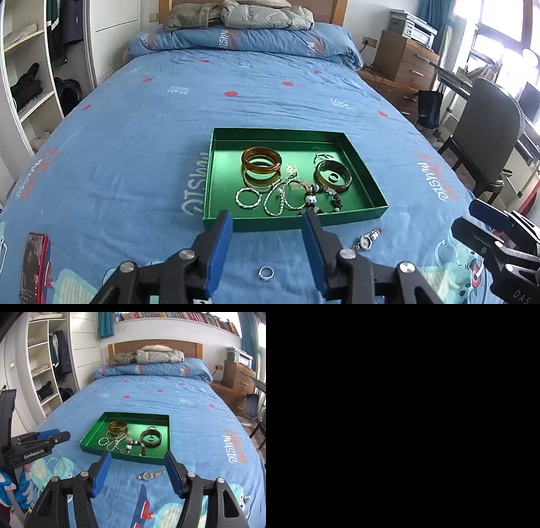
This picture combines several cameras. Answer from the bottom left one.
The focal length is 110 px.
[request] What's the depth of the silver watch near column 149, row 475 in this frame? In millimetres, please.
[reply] 257
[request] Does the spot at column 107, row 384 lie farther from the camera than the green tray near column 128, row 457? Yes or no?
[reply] Yes.
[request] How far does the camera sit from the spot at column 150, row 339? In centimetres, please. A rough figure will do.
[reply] 132
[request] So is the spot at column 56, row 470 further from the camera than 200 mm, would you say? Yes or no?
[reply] Yes.
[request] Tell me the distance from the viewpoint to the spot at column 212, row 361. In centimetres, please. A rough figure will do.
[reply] 120
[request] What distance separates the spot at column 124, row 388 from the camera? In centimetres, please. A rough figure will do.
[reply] 85
